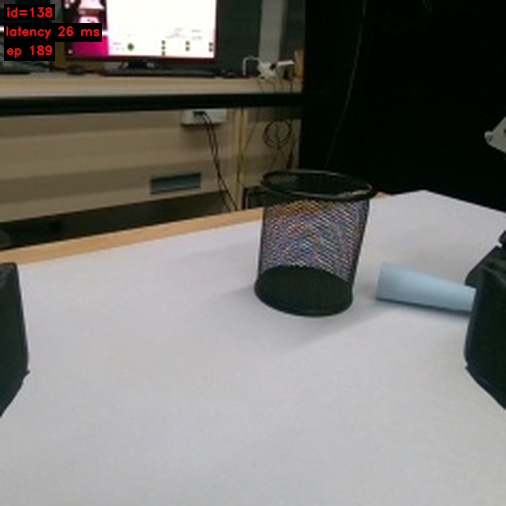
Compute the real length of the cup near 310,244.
Approx. 4.9 inches

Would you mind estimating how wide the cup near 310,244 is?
Approx. 3.1 inches

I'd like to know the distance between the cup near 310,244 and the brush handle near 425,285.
Approx. 4.3 inches

